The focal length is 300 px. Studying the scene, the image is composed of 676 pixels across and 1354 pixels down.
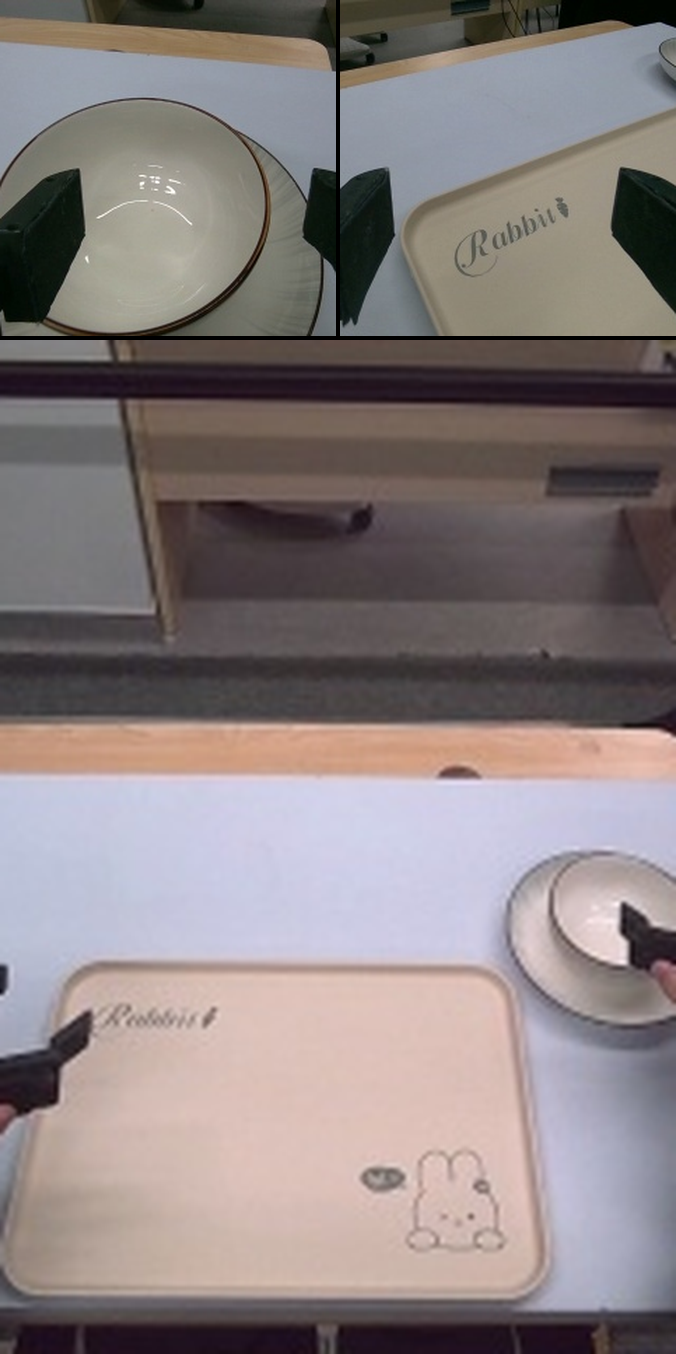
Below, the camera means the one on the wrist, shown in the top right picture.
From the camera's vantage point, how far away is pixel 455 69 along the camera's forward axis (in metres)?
0.41

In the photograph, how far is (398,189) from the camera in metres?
0.24

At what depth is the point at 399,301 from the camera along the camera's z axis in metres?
0.18

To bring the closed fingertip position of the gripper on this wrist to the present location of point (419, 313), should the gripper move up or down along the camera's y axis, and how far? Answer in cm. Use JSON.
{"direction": "down", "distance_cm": 7.9}

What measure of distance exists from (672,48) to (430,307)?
0.47m

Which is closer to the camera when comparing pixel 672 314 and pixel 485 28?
pixel 672 314

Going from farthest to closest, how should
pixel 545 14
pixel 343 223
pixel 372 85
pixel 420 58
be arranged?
1. pixel 545 14
2. pixel 420 58
3. pixel 372 85
4. pixel 343 223

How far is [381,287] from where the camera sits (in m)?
0.18

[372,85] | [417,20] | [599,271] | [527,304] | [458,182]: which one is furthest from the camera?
[417,20]

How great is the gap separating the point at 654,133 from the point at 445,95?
231mm

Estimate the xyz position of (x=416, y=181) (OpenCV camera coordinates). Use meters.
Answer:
(-0.078, 0.011, 0.250)

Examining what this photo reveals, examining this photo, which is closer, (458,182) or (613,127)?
(458,182)

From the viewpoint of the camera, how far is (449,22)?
216.9 centimetres

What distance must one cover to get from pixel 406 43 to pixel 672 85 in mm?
1775

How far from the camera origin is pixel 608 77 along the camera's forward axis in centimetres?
42.7

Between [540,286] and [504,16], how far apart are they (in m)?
1.57

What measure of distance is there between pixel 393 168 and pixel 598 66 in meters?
0.33

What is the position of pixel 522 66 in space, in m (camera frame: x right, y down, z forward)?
(0.019, -0.144, 0.435)

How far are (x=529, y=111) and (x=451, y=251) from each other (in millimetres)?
198

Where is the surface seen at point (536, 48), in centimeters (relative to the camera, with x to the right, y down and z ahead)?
(4.3, -19.0, 48.9)

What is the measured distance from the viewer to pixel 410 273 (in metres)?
0.19

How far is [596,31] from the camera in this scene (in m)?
0.60

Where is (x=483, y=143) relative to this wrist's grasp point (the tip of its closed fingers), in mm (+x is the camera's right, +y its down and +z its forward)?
(-21, -30, 185)

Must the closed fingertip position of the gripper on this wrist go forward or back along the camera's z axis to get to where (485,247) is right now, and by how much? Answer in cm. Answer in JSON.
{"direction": "forward", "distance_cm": 9.8}

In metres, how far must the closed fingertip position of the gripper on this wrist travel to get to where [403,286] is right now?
0.12

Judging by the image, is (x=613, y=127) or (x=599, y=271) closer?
(x=599, y=271)

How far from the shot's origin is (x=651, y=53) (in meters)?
0.50
